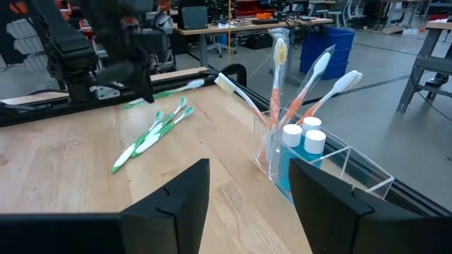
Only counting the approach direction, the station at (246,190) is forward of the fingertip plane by 0.174m.
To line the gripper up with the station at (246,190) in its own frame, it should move 0.017m to the right and 0.141m down.
